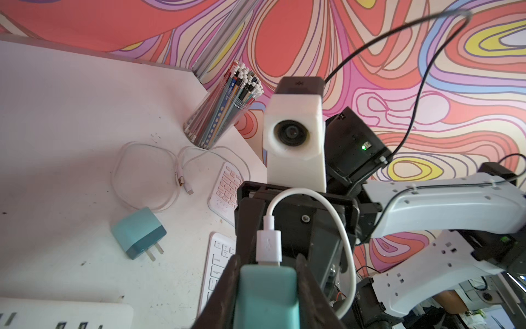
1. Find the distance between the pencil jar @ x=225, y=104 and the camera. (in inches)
It's about 14.9 inches away.
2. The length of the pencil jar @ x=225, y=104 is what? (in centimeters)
Estimated 16.8 centimeters.
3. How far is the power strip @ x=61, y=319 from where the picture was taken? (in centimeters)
About 14.7 centimeters from the camera.
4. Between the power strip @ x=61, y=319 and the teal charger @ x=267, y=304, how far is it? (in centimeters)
They're about 18.9 centimeters apart.
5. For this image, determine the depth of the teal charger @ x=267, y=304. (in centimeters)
I'd estimate 7.6 centimeters.
